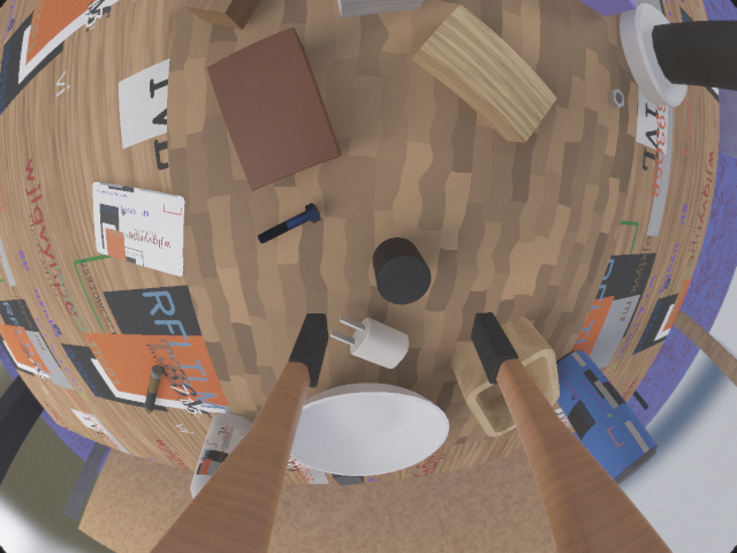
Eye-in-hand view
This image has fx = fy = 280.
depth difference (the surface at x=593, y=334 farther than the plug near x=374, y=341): 0.052 m
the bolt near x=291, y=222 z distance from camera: 0.143 m
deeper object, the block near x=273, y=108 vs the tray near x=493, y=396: The tray
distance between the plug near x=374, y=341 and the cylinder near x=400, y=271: 0.052 m
